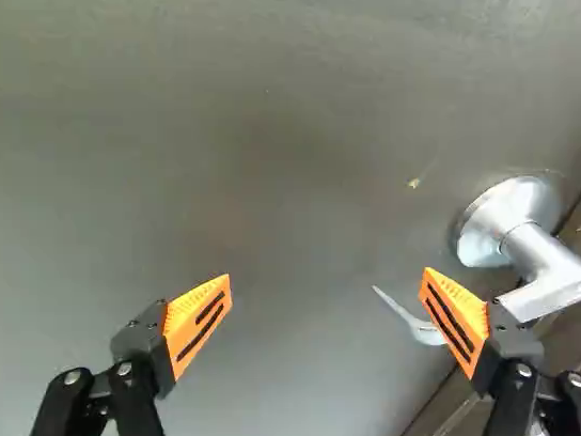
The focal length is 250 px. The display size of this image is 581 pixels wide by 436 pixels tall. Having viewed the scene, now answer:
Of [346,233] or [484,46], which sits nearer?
[484,46]

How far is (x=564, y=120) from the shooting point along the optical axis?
0.150 m

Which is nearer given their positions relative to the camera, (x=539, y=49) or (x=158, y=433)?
(x=158, y=433)

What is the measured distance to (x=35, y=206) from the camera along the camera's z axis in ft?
0.539

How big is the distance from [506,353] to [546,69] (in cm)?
16.4

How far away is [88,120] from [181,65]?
0.057 metres

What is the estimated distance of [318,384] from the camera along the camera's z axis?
300mm

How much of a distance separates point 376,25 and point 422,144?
0.237 feet

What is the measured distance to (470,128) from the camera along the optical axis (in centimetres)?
15.1

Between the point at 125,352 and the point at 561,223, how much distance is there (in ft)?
1.047

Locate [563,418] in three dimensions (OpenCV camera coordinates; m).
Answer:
(0.106, 0.078, 0.082)

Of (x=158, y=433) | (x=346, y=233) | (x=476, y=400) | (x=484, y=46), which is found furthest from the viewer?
(x=476, y=400)

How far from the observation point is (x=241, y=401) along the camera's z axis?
0.996ft

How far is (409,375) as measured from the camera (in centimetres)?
31.4

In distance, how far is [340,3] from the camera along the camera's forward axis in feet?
0.389

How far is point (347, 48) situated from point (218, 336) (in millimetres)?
241

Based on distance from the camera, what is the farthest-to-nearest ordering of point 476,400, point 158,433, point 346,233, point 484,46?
point 476,400
point 346,233
point 484,46
point 158,433

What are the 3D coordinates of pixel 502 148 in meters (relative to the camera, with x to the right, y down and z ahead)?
(0.146, -0.048, 0.159)

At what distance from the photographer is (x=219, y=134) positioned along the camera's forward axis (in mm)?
147

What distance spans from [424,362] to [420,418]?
6.59 inches

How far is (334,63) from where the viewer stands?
5.17 inches

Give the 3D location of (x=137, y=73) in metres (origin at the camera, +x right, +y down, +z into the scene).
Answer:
(-0.073, -0.070, 0.131)

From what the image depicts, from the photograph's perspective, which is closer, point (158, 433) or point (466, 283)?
point (158, 433)
